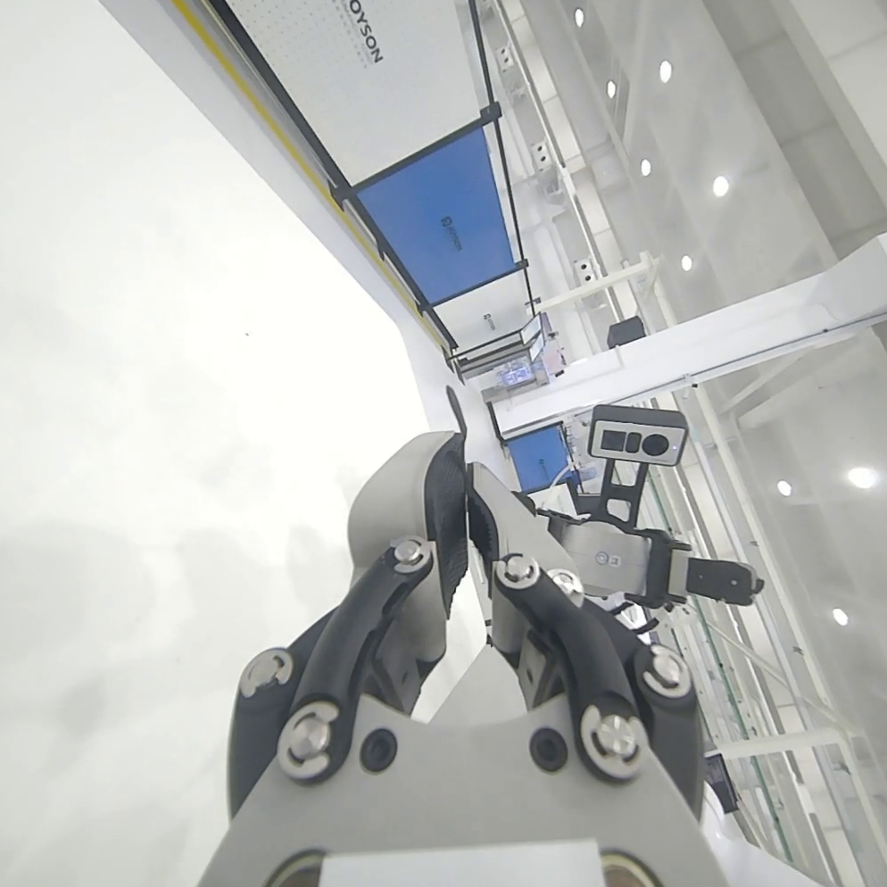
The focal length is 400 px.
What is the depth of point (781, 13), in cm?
287.5
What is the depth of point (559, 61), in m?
4.791
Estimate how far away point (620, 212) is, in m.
4.934
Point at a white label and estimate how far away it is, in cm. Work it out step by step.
Location: (531, 874)
Opposite edges: (321, 874), (601, 874)
Span in the image = 601 − 321 = 280 px
Physical span ≈ 3.6 cm
Distance = focal length × physical span / span in the image = 400 × 3.6 / 280 = 5.1 cm
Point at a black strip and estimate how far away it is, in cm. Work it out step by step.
Location: (492, 111)
Opposite edges: (352, 193), (500, 108)
Span in the image = √((500 − 352)² + (193 − 108)²) = 171 px
Physical span ≈ 85.3 cm
Distance = focal length × physical span / span in the image = 400 × 85.3 / 171 = 199.5 cm
